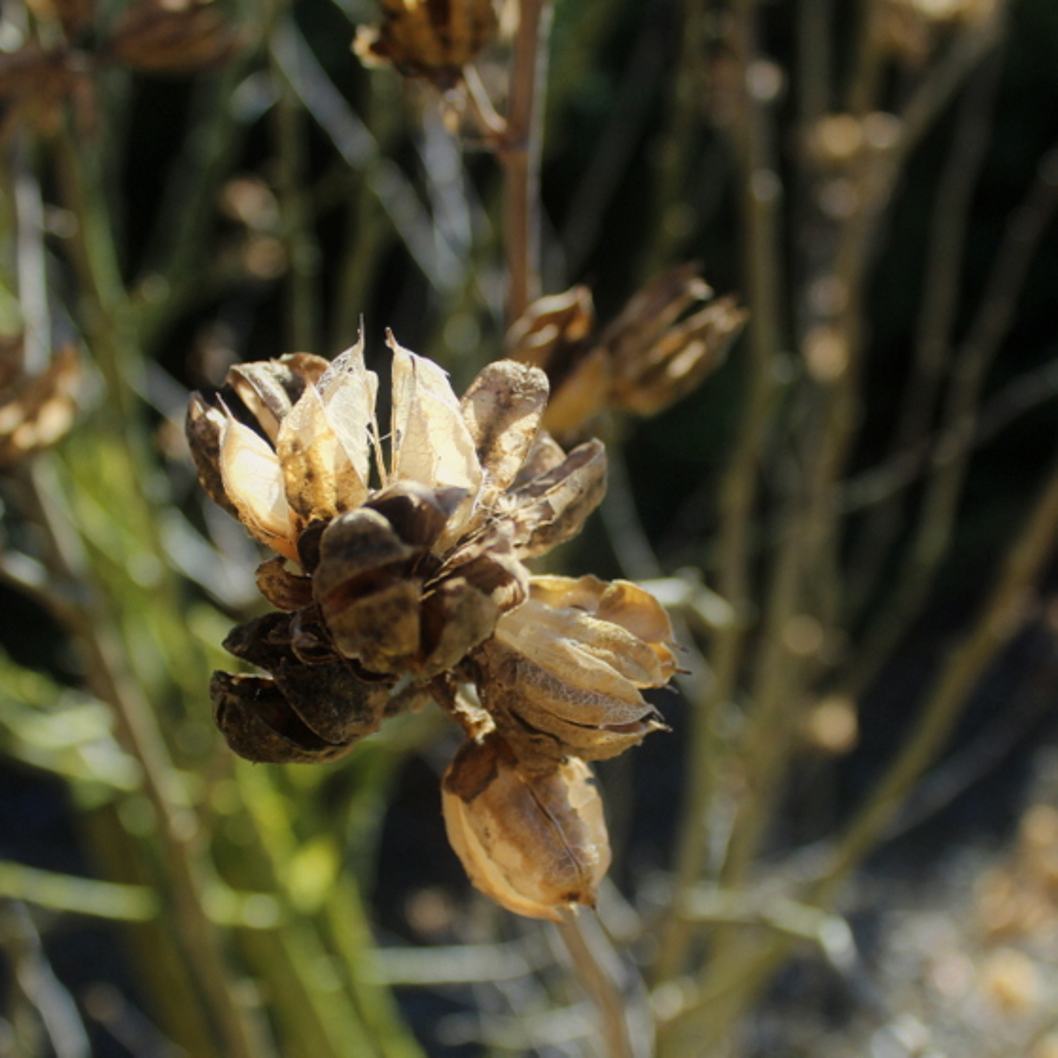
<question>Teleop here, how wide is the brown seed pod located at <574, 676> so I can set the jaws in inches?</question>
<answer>Approx. 0.5 inches</answer>
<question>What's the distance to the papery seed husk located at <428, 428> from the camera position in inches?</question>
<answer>Approx. 5.8 inches</answer>
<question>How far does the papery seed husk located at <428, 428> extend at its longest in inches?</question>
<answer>Approx. 0.7 inches</answer>
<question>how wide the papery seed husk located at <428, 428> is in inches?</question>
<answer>Approx. 0.2 inches</answer>
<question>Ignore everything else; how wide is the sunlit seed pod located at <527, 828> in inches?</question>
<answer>Approx. 0.5 inches</answer>
